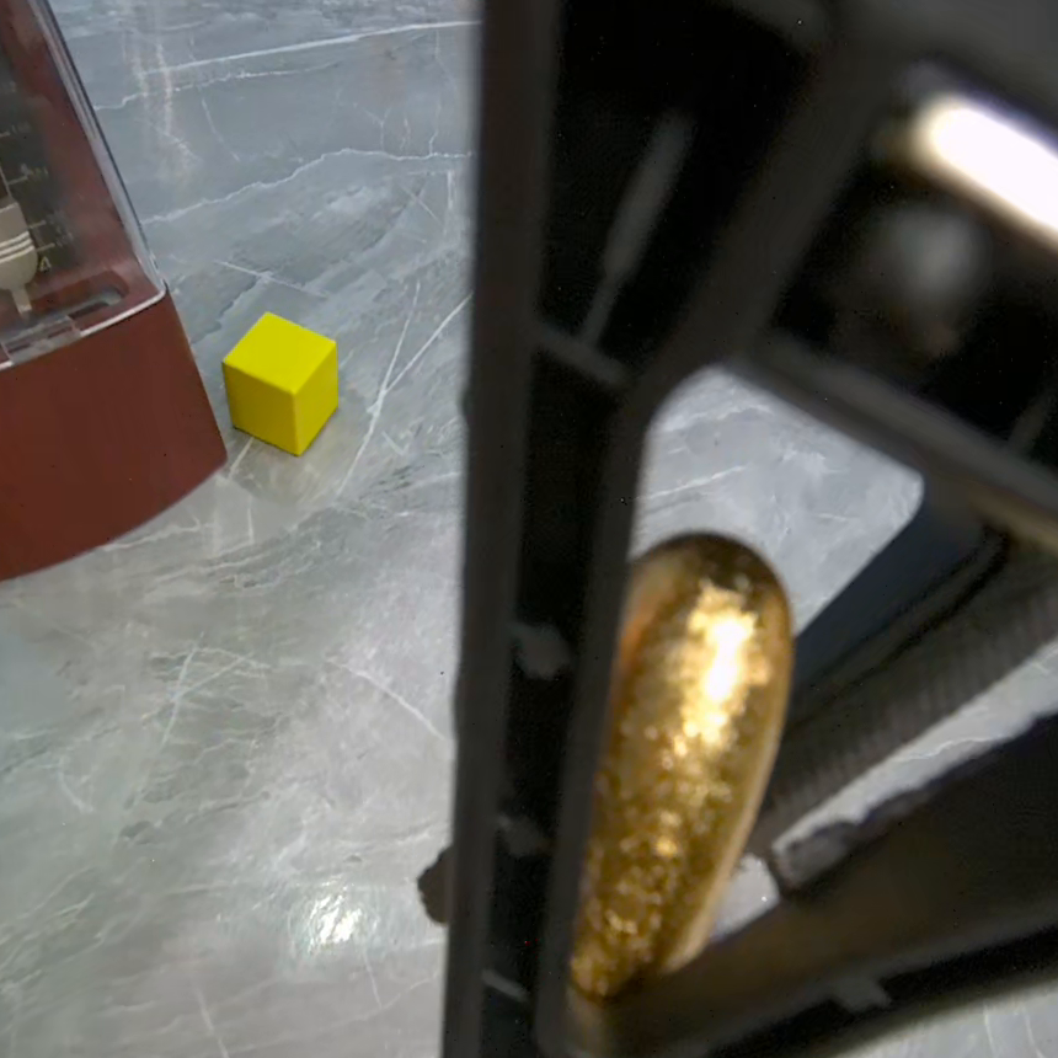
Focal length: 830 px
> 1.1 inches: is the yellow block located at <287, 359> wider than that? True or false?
true
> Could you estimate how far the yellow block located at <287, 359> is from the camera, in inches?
~11.3 inches
